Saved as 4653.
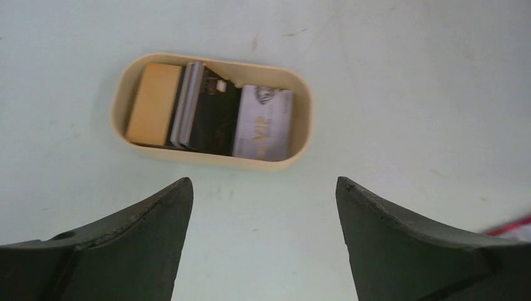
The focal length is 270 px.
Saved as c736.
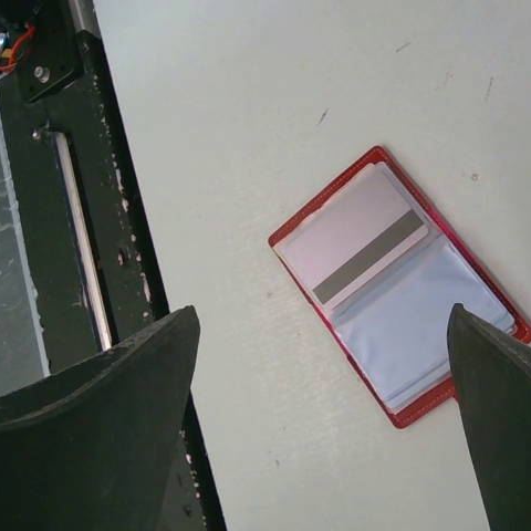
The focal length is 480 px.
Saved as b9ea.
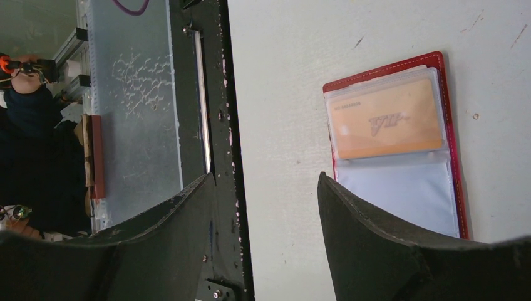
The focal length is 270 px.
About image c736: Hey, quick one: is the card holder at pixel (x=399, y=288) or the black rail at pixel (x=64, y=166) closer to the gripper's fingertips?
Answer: The card holder.
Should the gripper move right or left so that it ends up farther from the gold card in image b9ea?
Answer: Left.
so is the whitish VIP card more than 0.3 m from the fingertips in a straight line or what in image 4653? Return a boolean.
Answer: False
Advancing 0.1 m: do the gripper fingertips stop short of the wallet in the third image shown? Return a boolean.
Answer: False
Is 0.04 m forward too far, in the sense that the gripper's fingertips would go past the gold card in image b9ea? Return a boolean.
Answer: False
